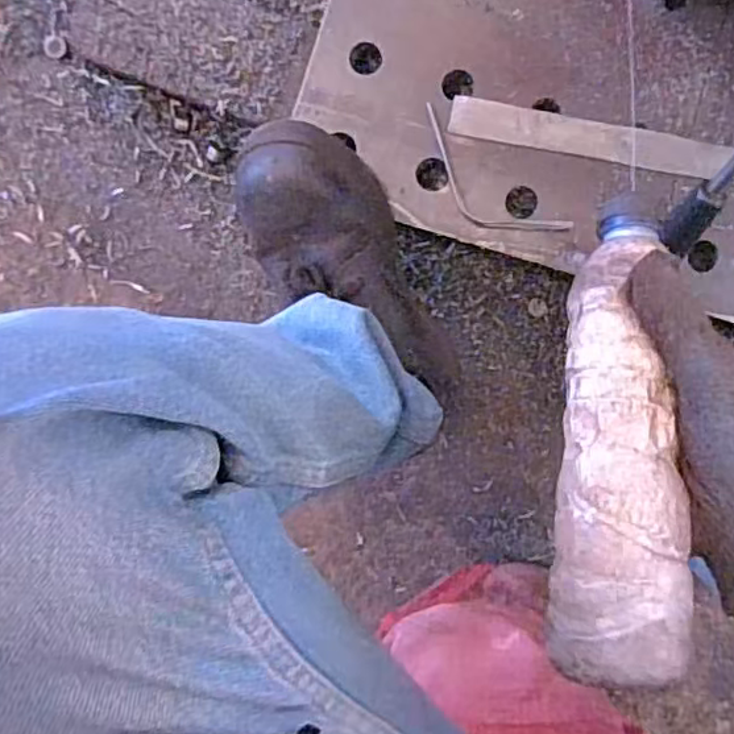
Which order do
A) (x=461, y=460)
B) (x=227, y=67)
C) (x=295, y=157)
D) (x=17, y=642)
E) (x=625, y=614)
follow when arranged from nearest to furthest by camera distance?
(x=17, y=642)
(x=625, y=614)
(x=295, y=157)
(x=227, y=67)
(x=461, y=460)

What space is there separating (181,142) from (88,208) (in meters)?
0.106

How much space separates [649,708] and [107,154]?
70.9cm

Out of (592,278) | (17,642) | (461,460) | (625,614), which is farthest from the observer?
(461,460)

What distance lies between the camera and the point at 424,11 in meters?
0.561

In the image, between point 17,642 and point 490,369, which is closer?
point 17,642

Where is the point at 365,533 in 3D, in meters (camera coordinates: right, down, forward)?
(0.007, 0.146, 0.716)

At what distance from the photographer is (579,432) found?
1.047 ft

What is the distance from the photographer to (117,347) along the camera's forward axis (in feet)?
0.960

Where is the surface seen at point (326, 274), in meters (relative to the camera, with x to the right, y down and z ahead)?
(-0.025, -0.068, 0.539)

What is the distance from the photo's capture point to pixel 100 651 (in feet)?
0.844

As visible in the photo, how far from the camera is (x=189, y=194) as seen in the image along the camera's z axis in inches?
27.64

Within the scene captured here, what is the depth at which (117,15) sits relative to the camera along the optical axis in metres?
0.649

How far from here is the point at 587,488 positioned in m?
0.311

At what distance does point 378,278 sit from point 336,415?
6.94 inches

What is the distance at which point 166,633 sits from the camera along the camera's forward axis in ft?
0.893

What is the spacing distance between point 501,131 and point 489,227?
77mm

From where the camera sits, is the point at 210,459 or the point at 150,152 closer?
the point at 210,459

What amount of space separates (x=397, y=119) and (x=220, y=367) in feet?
1.042

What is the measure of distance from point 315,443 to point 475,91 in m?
0.327

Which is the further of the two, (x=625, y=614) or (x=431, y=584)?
(x=431, y=584)

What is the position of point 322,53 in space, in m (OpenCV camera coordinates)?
(-0.033, -0.250, 0.578)

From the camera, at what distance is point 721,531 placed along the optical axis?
31.5 centimetres
